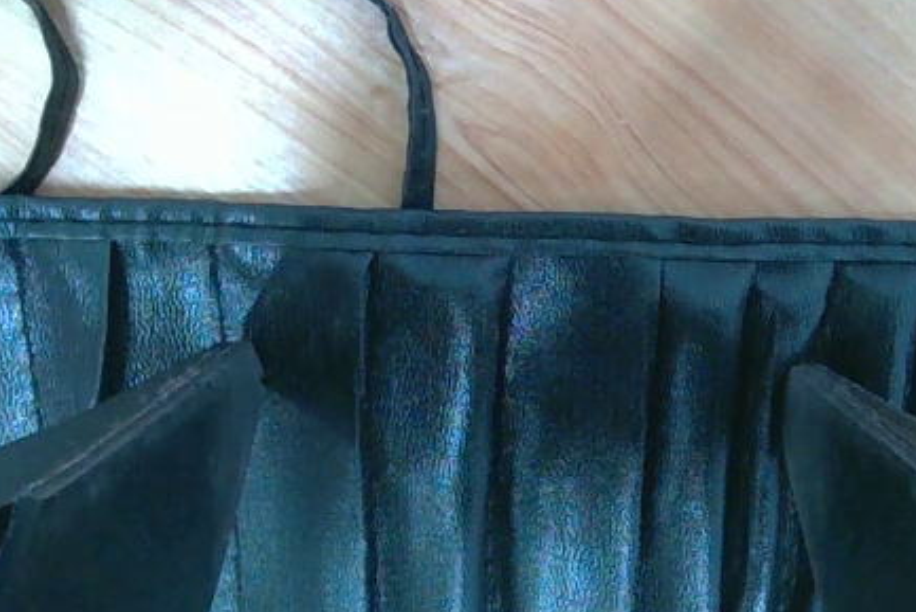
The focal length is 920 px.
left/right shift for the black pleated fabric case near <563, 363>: right by 0.7cm
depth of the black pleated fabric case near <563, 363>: 14.5cm
